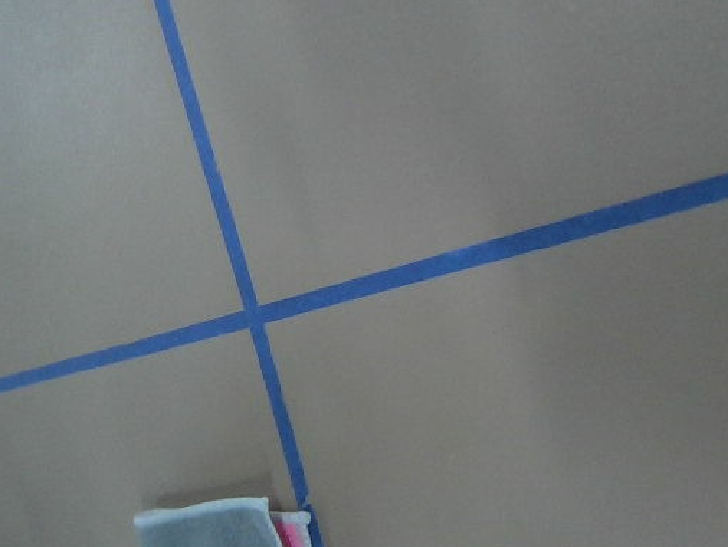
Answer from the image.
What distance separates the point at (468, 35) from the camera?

Roughly 296 mm.

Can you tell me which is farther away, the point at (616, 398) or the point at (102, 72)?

The point at (102, 72).

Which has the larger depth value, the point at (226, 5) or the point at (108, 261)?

The point at (108, 261).

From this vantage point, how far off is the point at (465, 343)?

Roughly 318 mm.

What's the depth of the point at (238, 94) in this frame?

Roughly 356 mm.

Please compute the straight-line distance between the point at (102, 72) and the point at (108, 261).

Roughly 114 mm.

